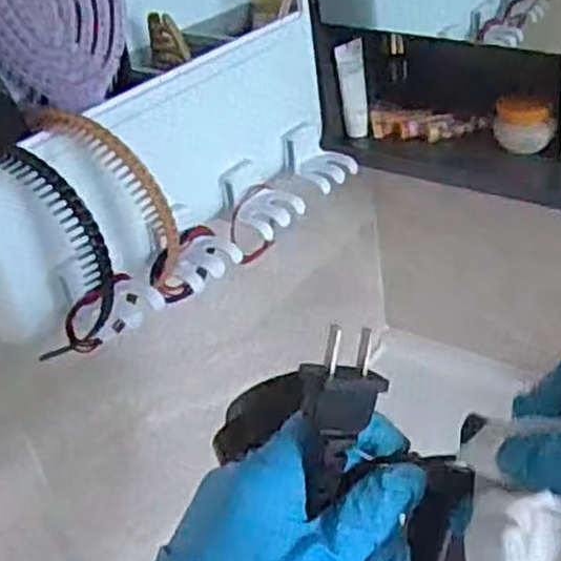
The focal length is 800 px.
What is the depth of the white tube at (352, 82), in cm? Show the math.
Edges: (348, 41), (358, 138)
Real size ≈ 9.2 cm
Size in pixels = √((358 - 348)² + (138 - 41)²) = 98 px
Depth = focal length · real size / size in pixels = 800 · 9.2 / 98 = 75.1 cm
